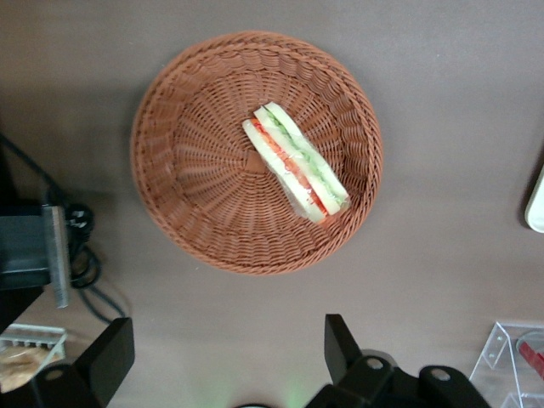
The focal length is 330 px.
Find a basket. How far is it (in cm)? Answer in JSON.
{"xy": [186, 169], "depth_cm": 43.1}
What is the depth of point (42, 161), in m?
0.44
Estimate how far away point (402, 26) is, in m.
0.37
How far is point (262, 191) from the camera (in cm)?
43.9
